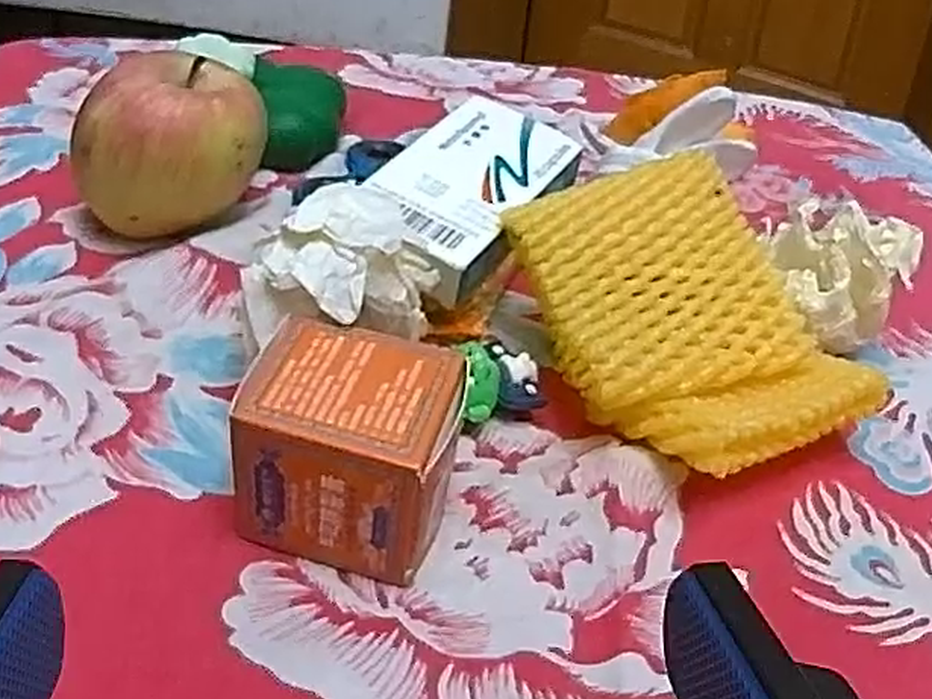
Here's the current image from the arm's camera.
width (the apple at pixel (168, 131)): 68 mm.
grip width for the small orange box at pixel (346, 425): 52 mm.
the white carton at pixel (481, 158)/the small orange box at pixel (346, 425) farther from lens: The white carton.
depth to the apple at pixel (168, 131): 319 mm.
